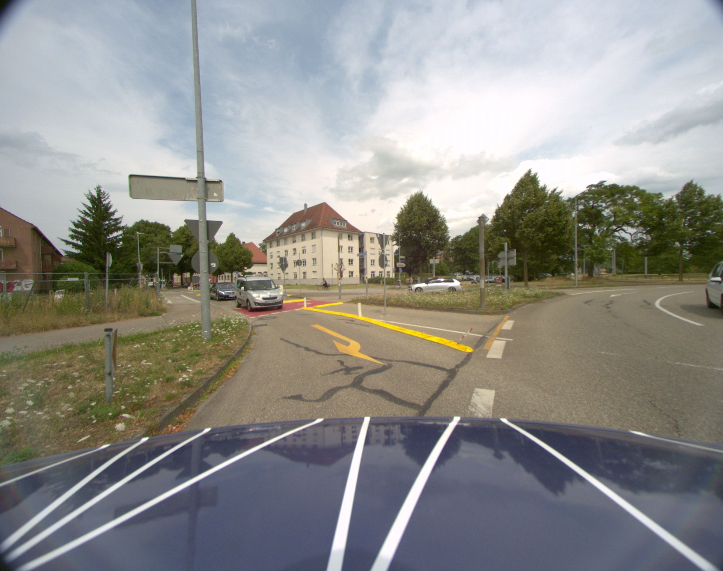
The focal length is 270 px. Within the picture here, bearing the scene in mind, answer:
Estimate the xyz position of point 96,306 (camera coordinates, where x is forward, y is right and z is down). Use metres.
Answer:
(11.17, -10.85, 0.86)

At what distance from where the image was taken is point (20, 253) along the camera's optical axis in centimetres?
3482

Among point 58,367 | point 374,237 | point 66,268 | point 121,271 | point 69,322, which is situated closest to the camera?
point 58,367

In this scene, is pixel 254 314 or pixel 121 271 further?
pixel 121 271

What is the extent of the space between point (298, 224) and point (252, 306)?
49.3m

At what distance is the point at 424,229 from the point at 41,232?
179 feet

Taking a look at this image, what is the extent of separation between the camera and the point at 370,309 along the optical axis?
1353cm

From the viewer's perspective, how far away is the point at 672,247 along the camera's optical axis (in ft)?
104

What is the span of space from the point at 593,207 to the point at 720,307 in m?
39.6

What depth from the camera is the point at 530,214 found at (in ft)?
83.9

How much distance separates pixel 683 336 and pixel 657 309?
21.5ft

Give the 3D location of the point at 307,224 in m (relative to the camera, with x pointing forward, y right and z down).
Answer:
(56.96, -11.46, -12.93)

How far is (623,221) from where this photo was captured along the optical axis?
32.1 m

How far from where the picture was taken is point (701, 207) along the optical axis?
28.0m

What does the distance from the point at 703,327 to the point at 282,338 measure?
1208 cm

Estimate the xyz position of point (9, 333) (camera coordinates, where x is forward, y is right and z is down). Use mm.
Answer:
(8452, -10833, 1486)

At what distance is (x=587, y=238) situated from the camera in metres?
37.6

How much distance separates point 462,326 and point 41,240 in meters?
61.3

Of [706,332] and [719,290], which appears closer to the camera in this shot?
[706,332]

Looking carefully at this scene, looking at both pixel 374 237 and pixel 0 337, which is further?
pixel 374 237

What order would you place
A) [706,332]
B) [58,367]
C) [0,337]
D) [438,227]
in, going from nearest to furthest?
[58,367], [706,332], [0,337], [438,227]

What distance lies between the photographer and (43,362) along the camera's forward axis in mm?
5805

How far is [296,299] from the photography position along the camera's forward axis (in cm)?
2181
